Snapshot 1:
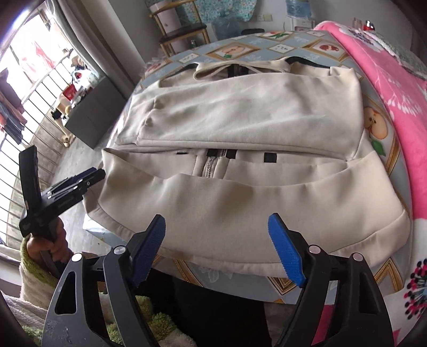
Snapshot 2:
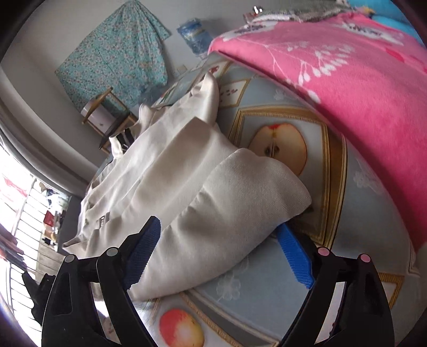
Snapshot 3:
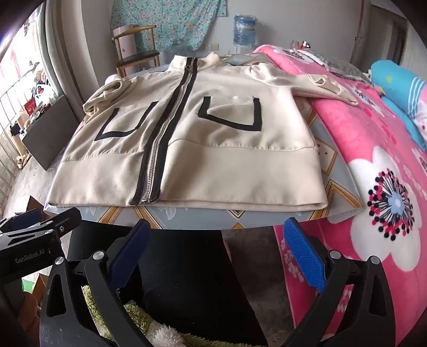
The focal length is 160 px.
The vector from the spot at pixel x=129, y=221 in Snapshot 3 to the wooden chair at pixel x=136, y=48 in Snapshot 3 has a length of 202.1cm.
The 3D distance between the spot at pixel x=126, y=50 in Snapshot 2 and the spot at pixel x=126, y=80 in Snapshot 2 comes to 34.3cm.
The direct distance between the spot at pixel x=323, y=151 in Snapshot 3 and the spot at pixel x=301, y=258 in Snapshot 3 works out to 21.6cm.
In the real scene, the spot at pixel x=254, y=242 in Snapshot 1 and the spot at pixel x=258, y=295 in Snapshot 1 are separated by 5.8cm, point to point.
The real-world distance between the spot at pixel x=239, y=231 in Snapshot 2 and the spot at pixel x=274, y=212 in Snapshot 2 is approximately 2.8cm.
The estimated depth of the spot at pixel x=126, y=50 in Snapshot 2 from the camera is 109.1cm.
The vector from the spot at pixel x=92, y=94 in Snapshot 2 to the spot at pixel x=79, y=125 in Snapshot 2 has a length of 35.6cm.
